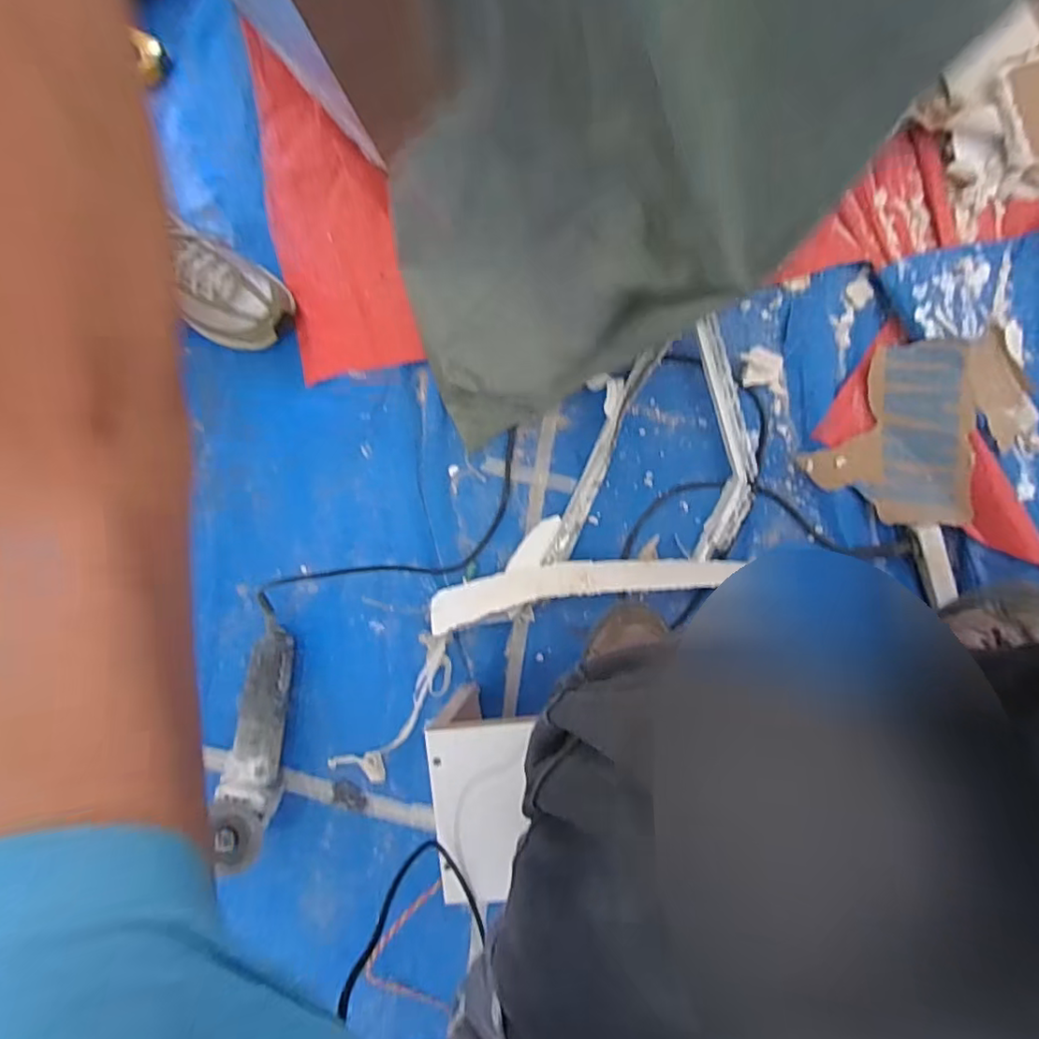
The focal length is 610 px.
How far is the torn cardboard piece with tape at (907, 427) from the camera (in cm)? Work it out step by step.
Edges: (893, 345), (892, 526)
Actual size ~ 20.8 cm
Apparent size = sqrt((893 - 892)**2 + (526 - 345)**2) = 181 px
Distance from the camera = focal length * actual size / apparent size = 610 * 20.8 / 181 = 70.1 cm
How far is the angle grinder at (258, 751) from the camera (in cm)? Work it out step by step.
Edges: (284, 628), (230, 874)
Actual size ~ 32.0 cm
Apparent size = sqrt((284 - 230)**2 + (874 - 628)**2) = 252 px
Distance from the camera = focal length * actual size / apparent size = 610 * 32.0 / 252 = 77.5 cm
